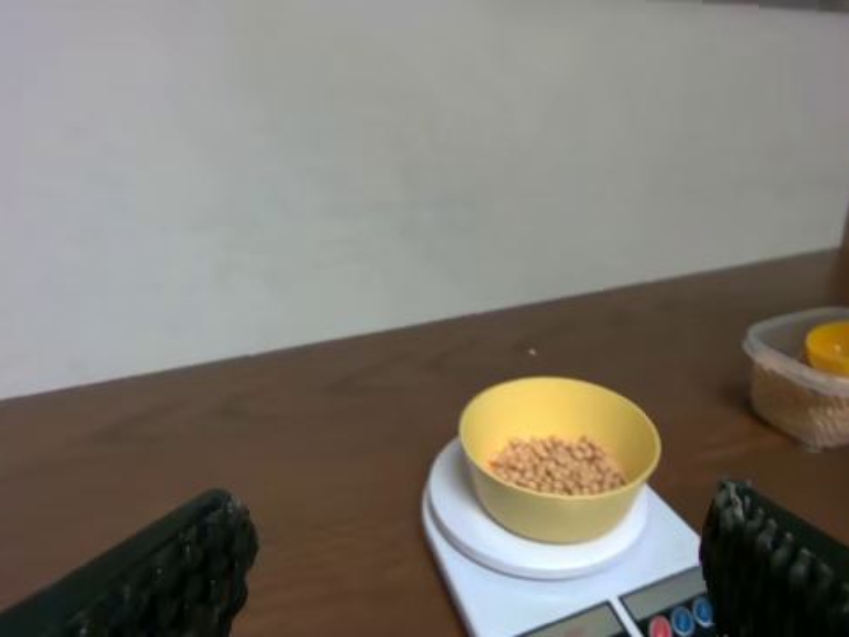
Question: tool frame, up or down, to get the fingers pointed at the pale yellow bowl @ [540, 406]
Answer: down

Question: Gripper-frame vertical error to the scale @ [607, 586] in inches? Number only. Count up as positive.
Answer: -7.8

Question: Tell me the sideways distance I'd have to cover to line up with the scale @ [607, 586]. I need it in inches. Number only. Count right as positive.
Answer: 2.8

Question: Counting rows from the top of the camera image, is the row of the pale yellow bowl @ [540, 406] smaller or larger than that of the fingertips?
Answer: smaller

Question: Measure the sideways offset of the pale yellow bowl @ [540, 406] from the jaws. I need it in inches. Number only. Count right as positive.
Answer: 1.6

